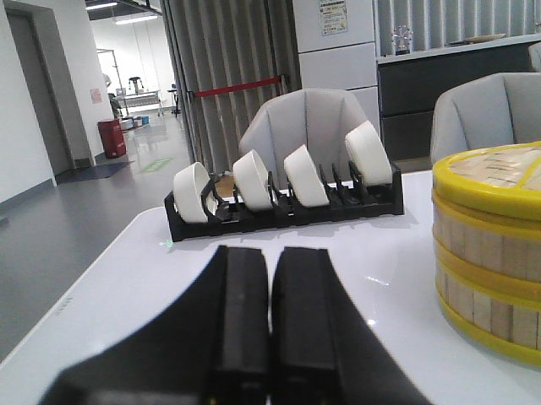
From the camera's point of view, which is nearer: pixel (380, 373) or pixel (357, 256)? In this photo, of pixel (380, 373) and pixel (357, 256), the one closer to the camera is pixel (380, 373).
Tell me the distance between pixel (516, 300) and pixel (380, 373). Pixel (516, 300) and pixel (380, 373) sit about 32.4 cm from each other.
Need to know the nearer one: pixel (281, 269) or pixel (516, 300). From the camera's viewpoint, the closer of pixel (281, 269) and pixel (516, 300) is pixel (281, 269).
Distance of pixel (410, 260) from the lens? The estimated depth of pixel (410, 260) from the camera is 55.1 cm.
Camera-to-pixel (439, 252) range? Seen from the camera, pixel (439, 252) lies at a depth of 42.1 cm.
